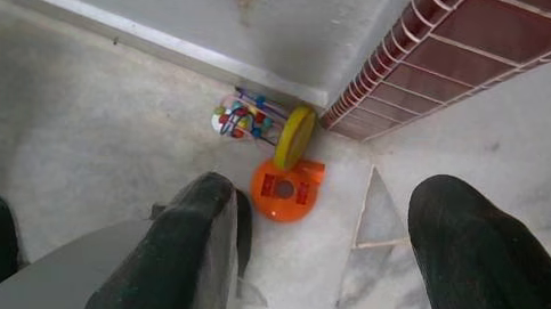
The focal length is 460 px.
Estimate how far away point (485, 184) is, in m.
0.65
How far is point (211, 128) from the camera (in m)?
0.64
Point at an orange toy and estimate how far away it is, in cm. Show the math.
Pixel: (285, 195)
Endpoints: (251, 190), (317, 190)
Size in the image = 317 − 251 = 66 px
Physical size ≈ 9.1 cm
Distance from the camera = focal length × physical size ÷ size in the image = 460 × 9.1 ÷ 66 = 63.4 cm
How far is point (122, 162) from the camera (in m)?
0.65
